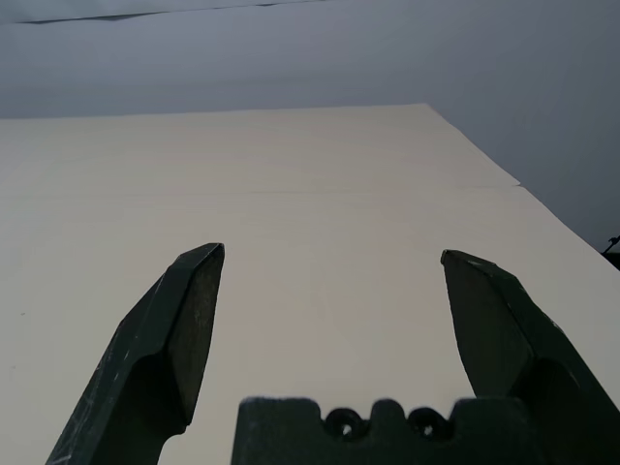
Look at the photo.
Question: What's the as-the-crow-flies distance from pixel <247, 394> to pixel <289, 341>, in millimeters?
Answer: 44

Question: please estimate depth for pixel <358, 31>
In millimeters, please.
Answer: 707

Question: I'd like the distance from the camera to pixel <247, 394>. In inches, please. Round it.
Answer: 8

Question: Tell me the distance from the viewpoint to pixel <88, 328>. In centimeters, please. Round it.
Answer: 27

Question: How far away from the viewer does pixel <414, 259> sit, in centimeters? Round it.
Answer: 31

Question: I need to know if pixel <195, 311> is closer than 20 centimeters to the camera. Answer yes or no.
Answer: yes

